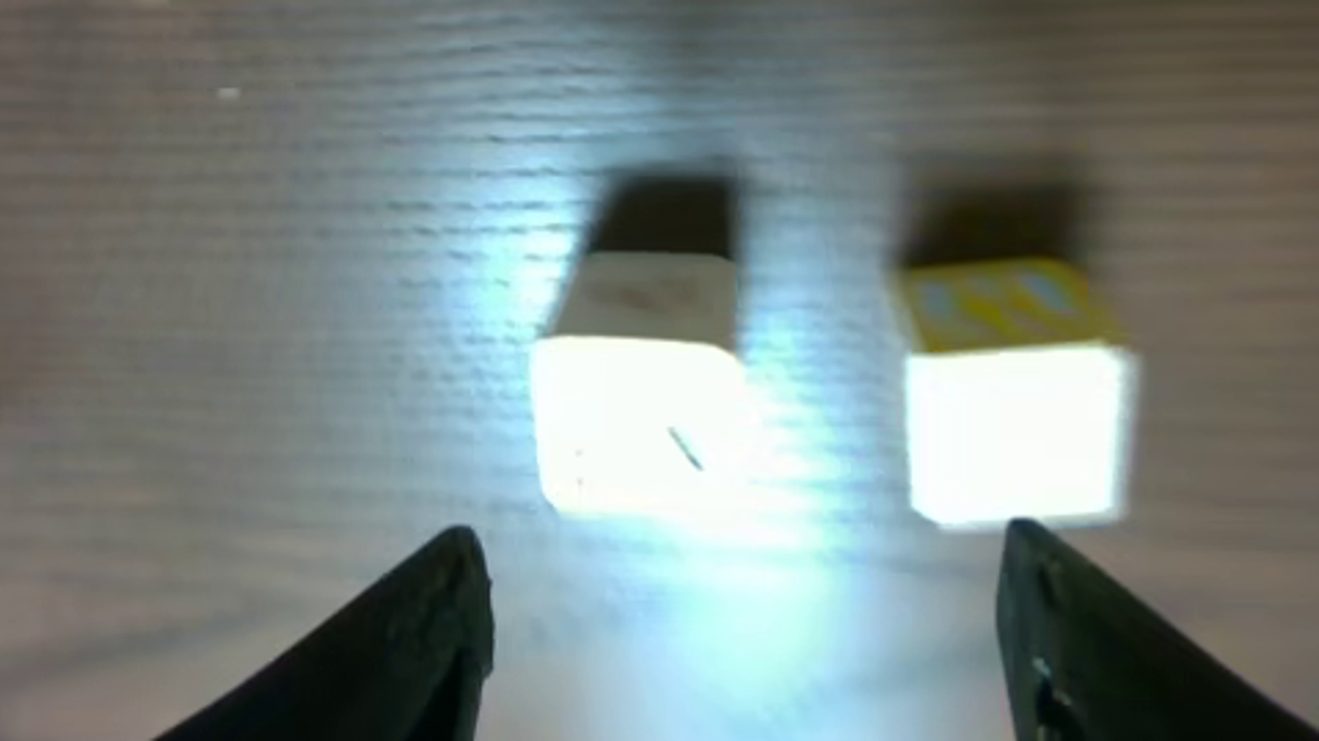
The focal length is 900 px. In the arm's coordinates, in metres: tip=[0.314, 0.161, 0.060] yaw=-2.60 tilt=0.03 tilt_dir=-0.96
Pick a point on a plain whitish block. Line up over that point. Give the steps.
Plain whitish block: pixel (640, 376)
Going straight down, the gripper lands at: (728, 400)
Offset right in the image ≈ -0.014 m
Offset up in the image ≈ 0.005 m
Image right, in the arm's axes = (cos(yaw), sin(yaw)) = (cos(-2.60), sin(-2.60)) = (-0.857, -0.516)
Image up, in the arm's axes = (-sin(yaw), cos(yaw)) = (0.516, -0.857)
Move = offset right × image right + offset up × image up = -0.014 × (-0.857, -0.516) + 0.005 × (0.516, -0.857) = (0.015, 0.003) m
New position = tip + move = (0.314, 0.161) + (0.015, 0.003) = (0.329, 0.164) m
Distance to move = √(0.015² + 0.003²) = 0.015 m
Lined up before the move (within 0.02 m)? 0.015 < 0.02, so yes
